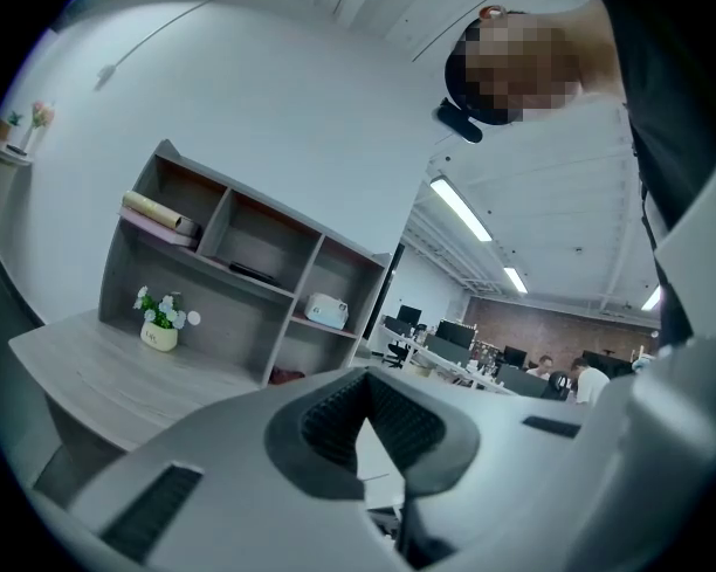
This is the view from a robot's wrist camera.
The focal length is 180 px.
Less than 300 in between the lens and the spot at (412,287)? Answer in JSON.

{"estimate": true}

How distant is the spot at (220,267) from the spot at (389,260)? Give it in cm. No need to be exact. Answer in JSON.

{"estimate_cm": 53}

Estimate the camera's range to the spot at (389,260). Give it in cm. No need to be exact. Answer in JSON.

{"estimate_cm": 62}

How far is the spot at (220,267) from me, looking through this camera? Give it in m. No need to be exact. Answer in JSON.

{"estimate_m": 0.40}

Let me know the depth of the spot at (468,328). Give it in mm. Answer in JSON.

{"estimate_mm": 2044}

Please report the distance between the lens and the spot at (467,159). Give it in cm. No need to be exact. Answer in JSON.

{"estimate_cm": 138}

